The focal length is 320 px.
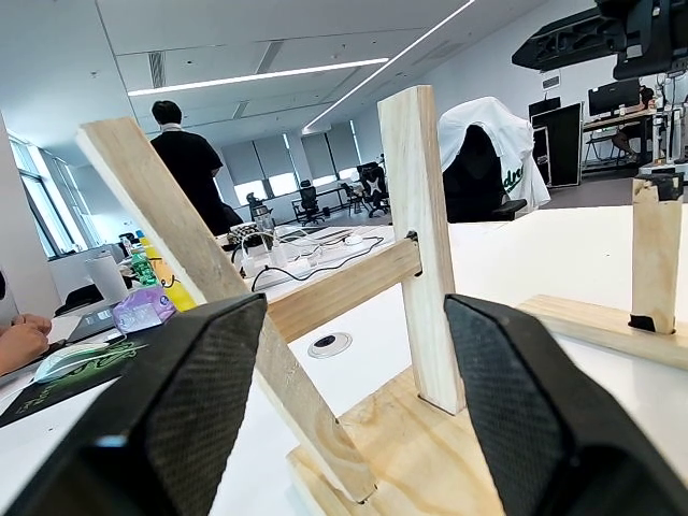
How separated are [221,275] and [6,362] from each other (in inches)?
32.43

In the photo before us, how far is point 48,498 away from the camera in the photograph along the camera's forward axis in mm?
42

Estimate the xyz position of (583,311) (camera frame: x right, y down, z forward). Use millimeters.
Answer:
(227, 29, 319)

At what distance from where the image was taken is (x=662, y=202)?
0.241m

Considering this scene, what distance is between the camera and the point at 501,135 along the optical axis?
1.518 m

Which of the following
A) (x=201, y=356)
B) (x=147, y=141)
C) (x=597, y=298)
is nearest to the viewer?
(x=201, y=356)

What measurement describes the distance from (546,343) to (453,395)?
0.172 m

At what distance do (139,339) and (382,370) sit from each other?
587mm

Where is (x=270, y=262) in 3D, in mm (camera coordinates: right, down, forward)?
(-218, -50, 881)

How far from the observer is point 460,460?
7.35 inches

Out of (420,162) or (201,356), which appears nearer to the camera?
(201,356)

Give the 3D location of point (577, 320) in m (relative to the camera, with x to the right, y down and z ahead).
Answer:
(0.213, 0.037, 0.307)

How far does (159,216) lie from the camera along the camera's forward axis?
4.92 inches

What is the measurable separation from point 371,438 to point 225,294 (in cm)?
14.5

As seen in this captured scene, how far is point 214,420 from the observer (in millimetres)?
70

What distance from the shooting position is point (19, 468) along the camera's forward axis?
0.343 meters

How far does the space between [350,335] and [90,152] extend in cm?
34.7

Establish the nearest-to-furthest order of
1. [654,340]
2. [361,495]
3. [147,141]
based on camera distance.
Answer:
[147,141] → [361,495] → [654,340]

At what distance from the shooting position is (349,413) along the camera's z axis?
247 mm

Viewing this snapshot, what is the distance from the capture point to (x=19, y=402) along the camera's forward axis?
1.718 ft

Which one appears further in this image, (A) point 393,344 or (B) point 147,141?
(A) point 393,344

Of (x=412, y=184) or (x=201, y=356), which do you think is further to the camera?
(x=412, y=184)

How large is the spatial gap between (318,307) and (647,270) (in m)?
0.269
